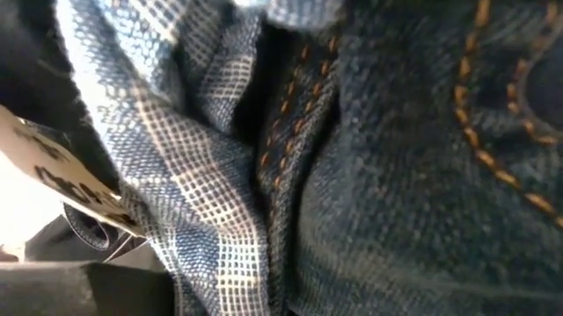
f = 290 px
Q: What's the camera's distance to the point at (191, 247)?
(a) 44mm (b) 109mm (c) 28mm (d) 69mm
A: d
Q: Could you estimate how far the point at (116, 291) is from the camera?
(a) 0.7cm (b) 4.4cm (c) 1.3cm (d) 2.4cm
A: b
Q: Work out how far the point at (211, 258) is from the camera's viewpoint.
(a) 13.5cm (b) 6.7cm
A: b
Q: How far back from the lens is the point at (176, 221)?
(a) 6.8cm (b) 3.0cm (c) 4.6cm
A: a
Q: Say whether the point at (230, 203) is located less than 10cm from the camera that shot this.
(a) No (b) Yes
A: b
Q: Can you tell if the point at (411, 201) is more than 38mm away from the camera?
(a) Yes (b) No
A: a
